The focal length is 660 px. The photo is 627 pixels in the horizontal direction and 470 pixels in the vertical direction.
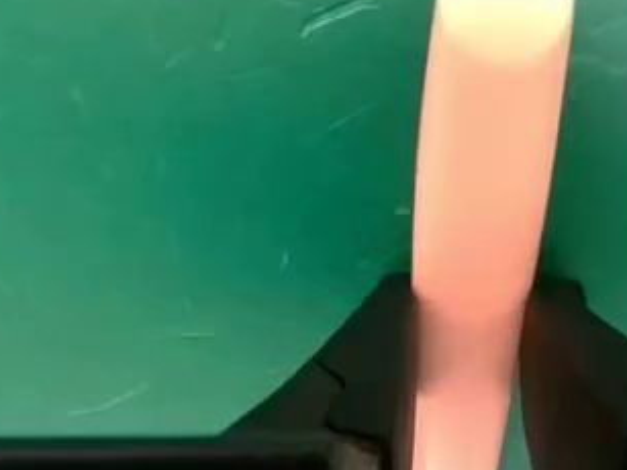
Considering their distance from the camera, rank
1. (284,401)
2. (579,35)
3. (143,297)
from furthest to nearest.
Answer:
(143,297) > (579,35) > (284,401)

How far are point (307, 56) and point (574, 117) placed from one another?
41 millimetres

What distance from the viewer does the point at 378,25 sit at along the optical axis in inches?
3.76

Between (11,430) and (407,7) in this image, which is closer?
(407,7)

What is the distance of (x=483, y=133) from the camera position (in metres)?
0.091

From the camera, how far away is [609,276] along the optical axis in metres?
0.101

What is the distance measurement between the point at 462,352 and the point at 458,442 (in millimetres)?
16

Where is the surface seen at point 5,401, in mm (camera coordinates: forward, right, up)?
(126, -53, -29)

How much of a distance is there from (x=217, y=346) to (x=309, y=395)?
51 millimetres

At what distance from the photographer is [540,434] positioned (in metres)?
0.089

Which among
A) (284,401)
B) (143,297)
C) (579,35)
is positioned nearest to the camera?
(284,401)

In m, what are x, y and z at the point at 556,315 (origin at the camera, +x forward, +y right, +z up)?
(0.086, 0.032, -0.011)

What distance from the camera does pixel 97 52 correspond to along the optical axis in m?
0.104

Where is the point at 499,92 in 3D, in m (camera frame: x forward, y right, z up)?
(0.088, 0.026, 0.020)

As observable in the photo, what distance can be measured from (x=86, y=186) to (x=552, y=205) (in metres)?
0.074

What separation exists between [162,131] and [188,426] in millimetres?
52

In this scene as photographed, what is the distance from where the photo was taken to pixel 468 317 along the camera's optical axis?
100 mm

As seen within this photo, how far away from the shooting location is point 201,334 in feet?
0.382

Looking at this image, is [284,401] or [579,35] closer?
[284,401]

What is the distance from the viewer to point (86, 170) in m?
0.111

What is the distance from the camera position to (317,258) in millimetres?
108

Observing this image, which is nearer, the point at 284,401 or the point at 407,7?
the point at 284,401

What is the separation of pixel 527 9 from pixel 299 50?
0.034 m
